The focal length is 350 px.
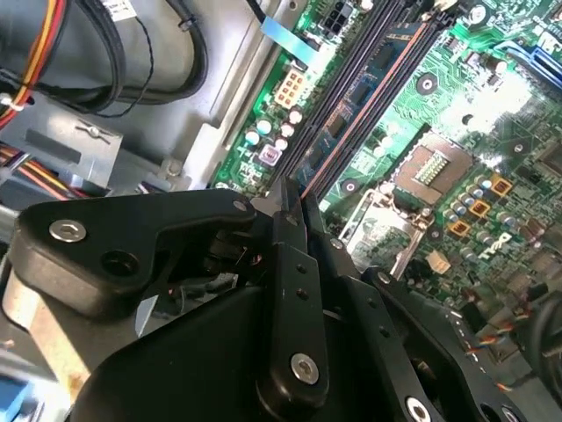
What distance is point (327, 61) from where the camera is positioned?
18.6cm

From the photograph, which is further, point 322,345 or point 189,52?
point 189,52

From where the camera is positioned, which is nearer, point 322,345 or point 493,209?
point 322,345

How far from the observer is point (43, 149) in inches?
6.80

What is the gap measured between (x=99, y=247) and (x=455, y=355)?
90 millimetres

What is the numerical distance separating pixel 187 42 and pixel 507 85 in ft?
0.61

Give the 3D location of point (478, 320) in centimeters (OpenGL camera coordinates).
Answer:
(15.3, -8.5, -26.6)

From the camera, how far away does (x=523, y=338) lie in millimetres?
217

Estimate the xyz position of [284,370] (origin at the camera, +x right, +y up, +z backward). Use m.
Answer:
(0.001, -0.028, -0.060)

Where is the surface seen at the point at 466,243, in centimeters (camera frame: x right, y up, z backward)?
(13.6, -2.4, -25.3)

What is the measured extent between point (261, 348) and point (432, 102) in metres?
0.19

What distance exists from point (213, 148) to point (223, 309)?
0.535ft

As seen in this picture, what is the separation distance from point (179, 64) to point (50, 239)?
0.558ft

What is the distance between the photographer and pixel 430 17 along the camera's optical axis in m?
0.17

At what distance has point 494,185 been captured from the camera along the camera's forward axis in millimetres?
221

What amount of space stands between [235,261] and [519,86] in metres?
0.20

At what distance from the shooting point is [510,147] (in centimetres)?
21.5

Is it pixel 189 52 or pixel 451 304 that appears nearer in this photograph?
pixel 189 52

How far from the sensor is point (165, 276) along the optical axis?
0.09m

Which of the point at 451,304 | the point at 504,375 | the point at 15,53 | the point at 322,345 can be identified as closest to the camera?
the point at 322,345

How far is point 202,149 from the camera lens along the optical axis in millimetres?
222

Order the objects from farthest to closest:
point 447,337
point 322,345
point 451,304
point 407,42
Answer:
point 451,304, point 407,42, point 447,337, point 322,345

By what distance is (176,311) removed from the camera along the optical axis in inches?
8.34
